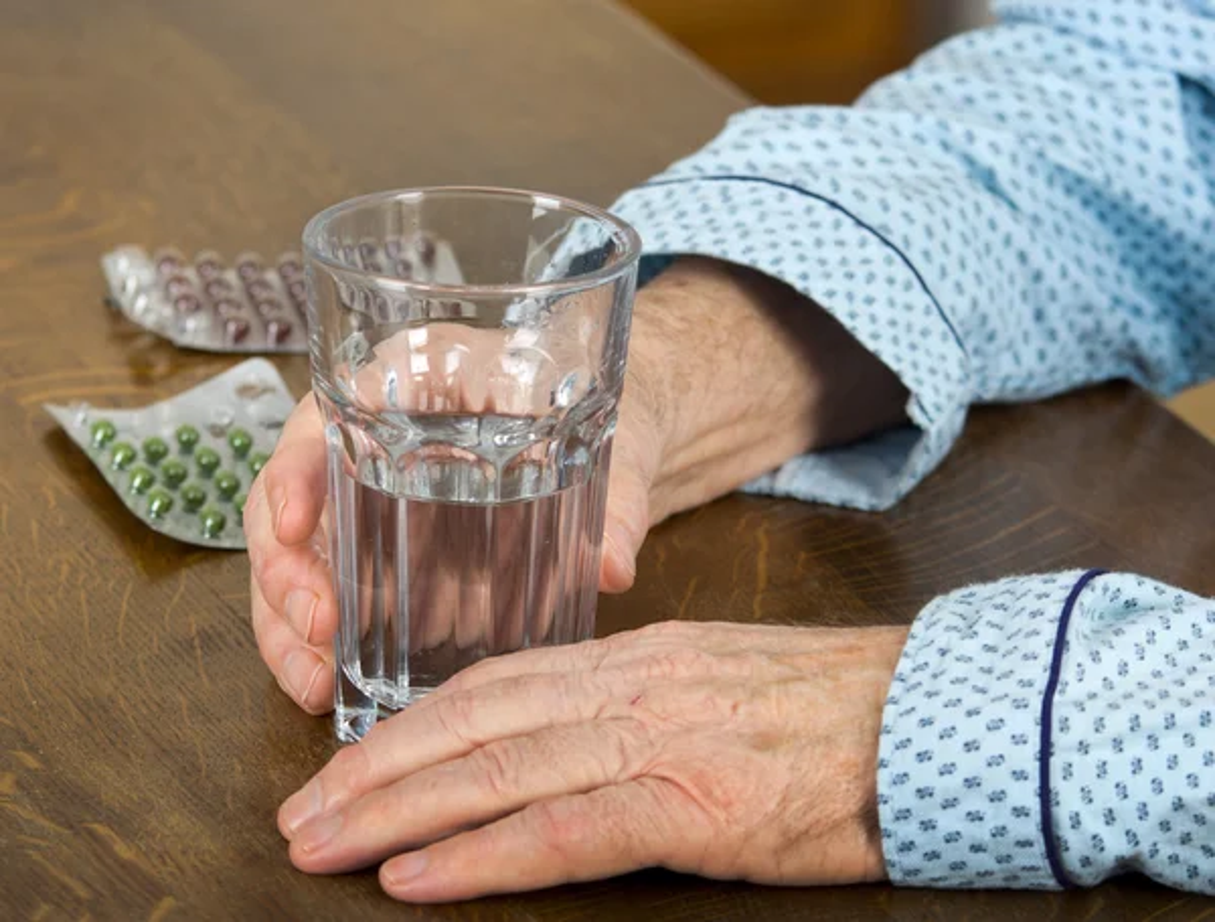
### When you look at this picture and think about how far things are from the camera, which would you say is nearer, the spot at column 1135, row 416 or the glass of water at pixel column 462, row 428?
the glass of water at pixel column 462, row 428

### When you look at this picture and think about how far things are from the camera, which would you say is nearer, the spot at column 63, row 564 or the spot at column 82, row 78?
the spot at column 63, row 564

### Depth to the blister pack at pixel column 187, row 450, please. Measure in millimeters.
about 855 mm

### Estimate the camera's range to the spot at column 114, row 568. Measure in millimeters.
about 794 mm

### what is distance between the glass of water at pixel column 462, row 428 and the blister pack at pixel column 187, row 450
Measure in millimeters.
about 189 mm

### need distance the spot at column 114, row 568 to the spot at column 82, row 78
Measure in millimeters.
about 447 mm

